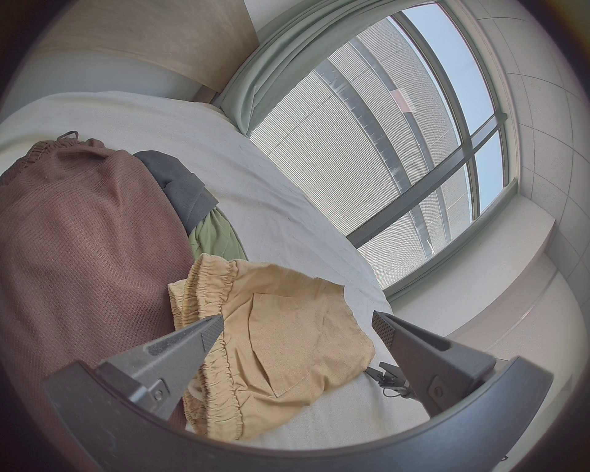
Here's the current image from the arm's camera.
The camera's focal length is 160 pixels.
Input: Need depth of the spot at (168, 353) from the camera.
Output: 3.9 cm from the camera.
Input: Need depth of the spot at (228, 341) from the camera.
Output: 11.6 cm from the camera.
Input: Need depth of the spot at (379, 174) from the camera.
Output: 121.7 cm from the camera.
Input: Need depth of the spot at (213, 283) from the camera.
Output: 11.6 cm from the camera.
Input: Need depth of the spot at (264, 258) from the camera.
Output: 32.2 cm from the camera.
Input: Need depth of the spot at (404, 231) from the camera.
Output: 144.1 cm from the camera.
